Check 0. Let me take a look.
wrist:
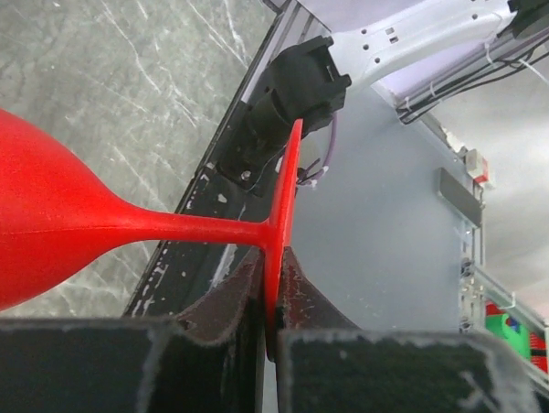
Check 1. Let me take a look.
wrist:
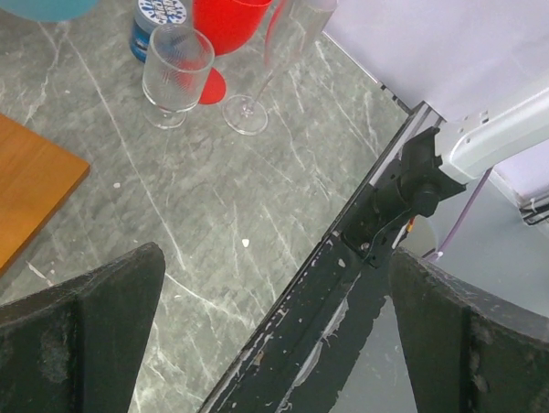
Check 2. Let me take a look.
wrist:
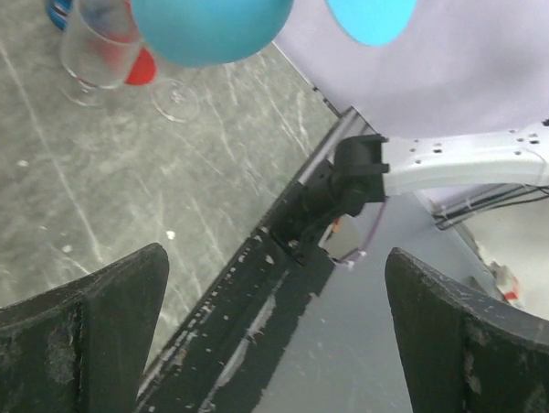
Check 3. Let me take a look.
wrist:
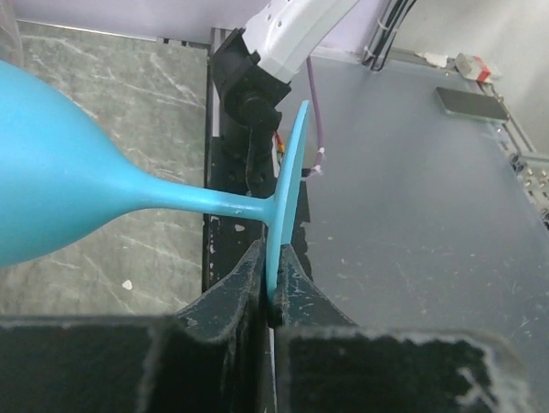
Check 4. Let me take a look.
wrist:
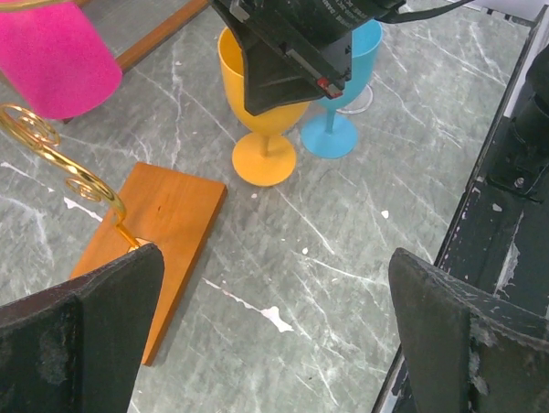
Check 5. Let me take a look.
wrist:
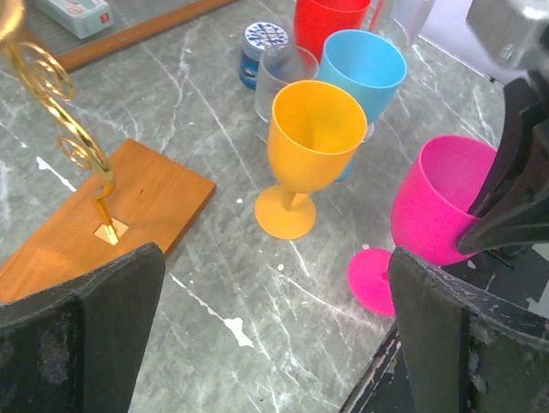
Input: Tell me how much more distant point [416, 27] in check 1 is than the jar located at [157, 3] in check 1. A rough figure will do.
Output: about 18 cm
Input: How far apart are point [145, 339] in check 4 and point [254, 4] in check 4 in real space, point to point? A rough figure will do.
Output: about 17 cm
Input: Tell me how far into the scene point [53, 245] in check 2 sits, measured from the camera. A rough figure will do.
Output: about 38 cm
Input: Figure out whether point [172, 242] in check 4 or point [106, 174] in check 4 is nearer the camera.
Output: point [172, 242] in check 4
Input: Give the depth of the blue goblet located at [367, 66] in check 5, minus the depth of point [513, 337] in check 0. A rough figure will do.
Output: -33 cm
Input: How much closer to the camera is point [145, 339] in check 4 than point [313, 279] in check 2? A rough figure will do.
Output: 41 cm
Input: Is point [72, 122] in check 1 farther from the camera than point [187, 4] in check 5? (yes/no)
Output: no
